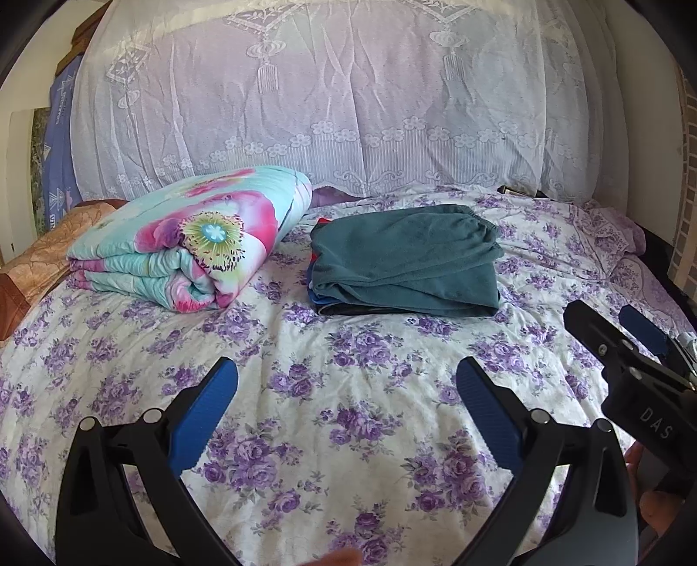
Input: Pick the farther one: pixel 433,279 or pixel 303,205.
Output: pixel 303,205
Input: which is deeper pixel 193,121 or pixel 253,207
Output: pixel 193,121
Input: how far away is pixel 216,105 from pixel 253,207
In meters, please. Roughly is fine.
Output: 0.40
Input: Say which is nearer to the lens: pixel 174,381 or pixel 394,287.
Output: pixel 174,381
Input: how far is pixel 433,279 from pixel 193,121 in real life
In meters, please. Roughly is fine.
Output: 0.69
Input: how far is pixel 303,205 from pixel 174,381 in real life
In meters, please. Roughly is fine.
Output: 0.45
